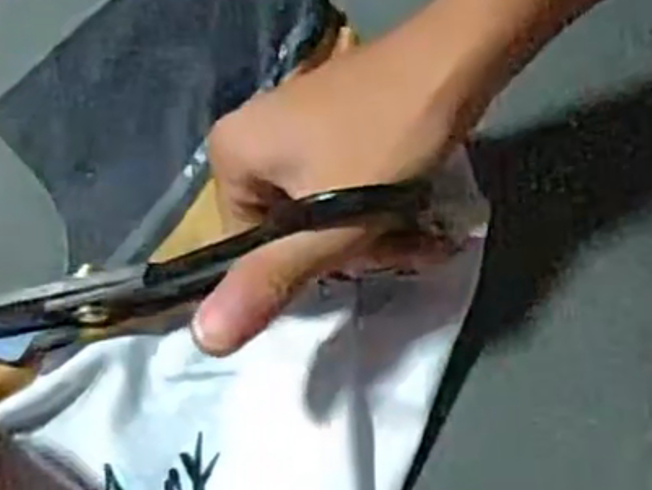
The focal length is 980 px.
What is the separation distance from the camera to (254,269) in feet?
0.994

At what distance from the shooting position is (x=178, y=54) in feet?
1.284

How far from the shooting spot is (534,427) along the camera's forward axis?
0.376 meters

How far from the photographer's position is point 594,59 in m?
0.392

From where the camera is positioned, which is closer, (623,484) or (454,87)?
(454,87)

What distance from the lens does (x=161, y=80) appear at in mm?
390

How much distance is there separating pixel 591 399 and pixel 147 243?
0.182m

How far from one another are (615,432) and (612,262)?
67 millimetres

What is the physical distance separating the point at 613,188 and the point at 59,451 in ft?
0.778

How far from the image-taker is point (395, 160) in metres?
0.301

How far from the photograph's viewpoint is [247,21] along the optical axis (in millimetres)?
394

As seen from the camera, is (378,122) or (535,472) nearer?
(378,122)

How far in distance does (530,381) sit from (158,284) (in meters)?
0.148

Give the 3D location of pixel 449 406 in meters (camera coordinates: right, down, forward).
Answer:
(0.048, 0.062, 0.381)

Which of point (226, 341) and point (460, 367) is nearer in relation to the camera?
point (226, 341)

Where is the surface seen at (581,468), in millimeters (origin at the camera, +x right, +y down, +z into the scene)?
(96, 83, 368)

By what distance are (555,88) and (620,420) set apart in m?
0.134

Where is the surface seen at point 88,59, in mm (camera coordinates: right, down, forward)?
(-94, -74, 393)

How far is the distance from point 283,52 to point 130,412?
0.151 meters

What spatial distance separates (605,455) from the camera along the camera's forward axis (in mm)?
368

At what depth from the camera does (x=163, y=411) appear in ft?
1.205
